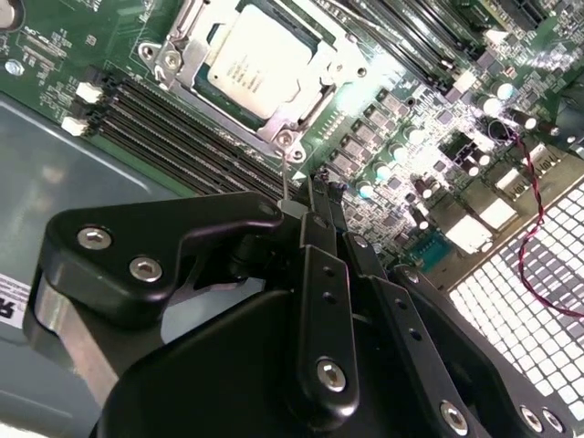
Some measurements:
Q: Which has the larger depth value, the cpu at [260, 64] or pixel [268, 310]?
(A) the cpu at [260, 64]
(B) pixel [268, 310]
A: A
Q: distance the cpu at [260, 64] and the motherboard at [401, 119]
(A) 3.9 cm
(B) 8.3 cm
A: B
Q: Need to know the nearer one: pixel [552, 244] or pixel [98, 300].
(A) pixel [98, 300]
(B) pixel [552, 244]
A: A
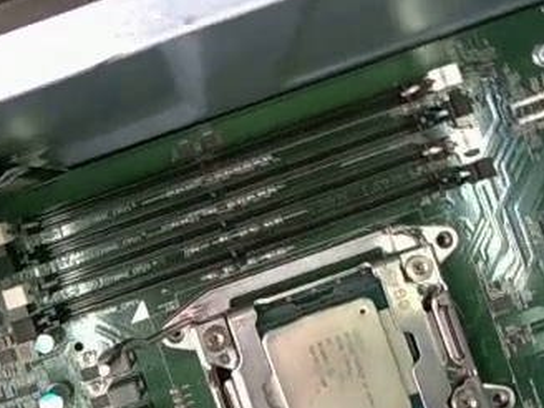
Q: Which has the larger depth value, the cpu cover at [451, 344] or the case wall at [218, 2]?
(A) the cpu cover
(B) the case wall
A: A
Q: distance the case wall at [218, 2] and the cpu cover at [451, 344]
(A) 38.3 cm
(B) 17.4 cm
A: B
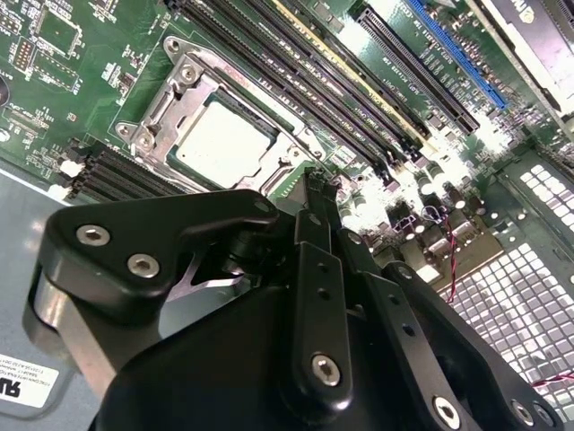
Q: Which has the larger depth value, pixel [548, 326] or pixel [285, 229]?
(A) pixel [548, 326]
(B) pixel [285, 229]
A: A
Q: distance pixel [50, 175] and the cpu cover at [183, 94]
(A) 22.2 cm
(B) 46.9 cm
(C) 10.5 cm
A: C
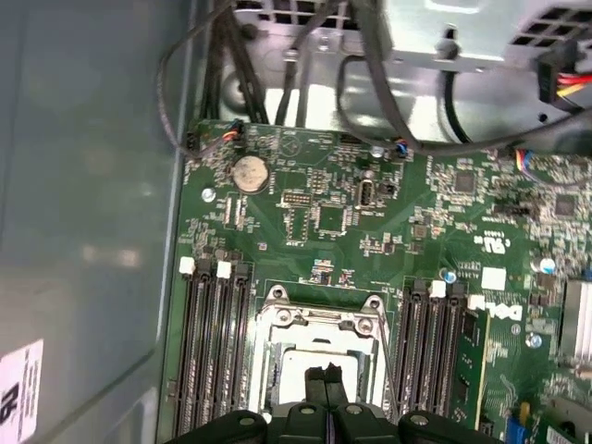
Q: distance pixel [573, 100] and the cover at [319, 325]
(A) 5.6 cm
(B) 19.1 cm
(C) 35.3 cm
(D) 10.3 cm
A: B
